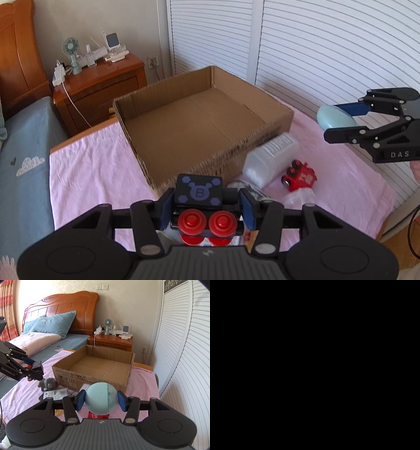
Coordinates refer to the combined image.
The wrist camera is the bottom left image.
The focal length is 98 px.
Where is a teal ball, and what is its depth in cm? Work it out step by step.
Position in the image: (101, 398)
Opposite edges: (85, 398), (118, 398)
Apparent size = 118 − 85 = 33 px
Actual size ≈ 4.2 cm
Depth = focal length × actual size ÷ apparent size = 98 × 4.2 ÷ 33 = 12.5 cm
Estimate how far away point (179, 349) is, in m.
0.45
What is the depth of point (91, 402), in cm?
11.5
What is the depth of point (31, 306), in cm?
130.3
